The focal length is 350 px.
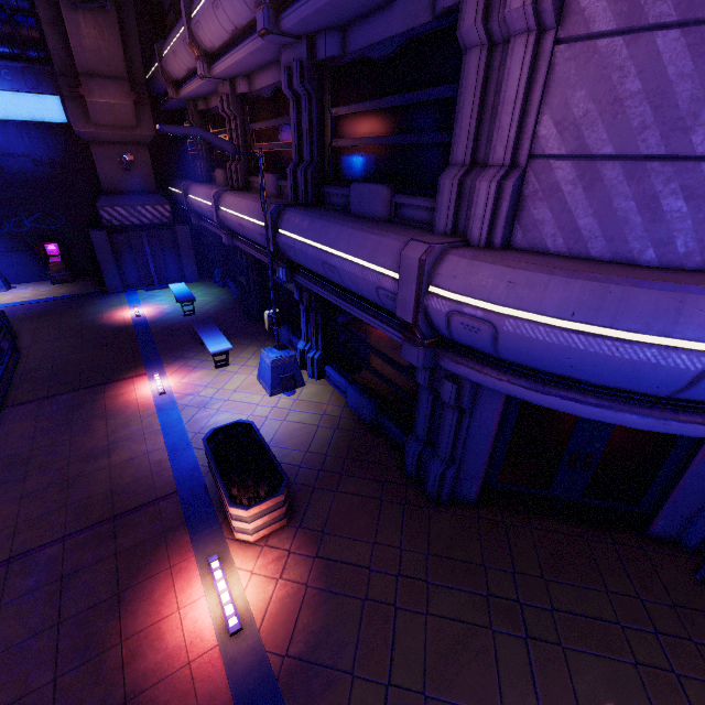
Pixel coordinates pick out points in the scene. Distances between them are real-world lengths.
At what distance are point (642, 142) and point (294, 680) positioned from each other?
7.05 m

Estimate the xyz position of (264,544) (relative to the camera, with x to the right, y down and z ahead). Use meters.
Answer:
(-1.45, 3.18, 5.84)

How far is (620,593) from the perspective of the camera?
5289 mm

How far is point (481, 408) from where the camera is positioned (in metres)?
5.64

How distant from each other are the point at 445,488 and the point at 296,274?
5.68m

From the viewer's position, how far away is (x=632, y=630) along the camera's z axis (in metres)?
4.86

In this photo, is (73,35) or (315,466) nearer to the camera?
(315,466)

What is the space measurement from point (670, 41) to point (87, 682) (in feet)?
29.7

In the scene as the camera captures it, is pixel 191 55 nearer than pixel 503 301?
No

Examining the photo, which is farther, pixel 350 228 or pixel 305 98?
pixel 305 98

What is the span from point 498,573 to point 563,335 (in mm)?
4123

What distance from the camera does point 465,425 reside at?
229 inches

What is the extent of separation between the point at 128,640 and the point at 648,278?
742 cm

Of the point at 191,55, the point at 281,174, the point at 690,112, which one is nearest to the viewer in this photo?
the point at 690,112

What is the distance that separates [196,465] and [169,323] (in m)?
8.16

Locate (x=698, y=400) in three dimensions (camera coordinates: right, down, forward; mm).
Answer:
(3511, 486, 3572)

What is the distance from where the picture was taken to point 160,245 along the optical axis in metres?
16.8

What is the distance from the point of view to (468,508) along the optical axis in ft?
21.5

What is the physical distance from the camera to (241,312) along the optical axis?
14742 millimetres

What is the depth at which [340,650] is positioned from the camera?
4.60m

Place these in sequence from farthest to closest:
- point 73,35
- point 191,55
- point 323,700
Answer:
1. point 73,35
2. point 191,55
3. point 323,700

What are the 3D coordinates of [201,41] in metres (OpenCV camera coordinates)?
(-4.07, -8.37, 9.48)

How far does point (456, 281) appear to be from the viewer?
4133mm
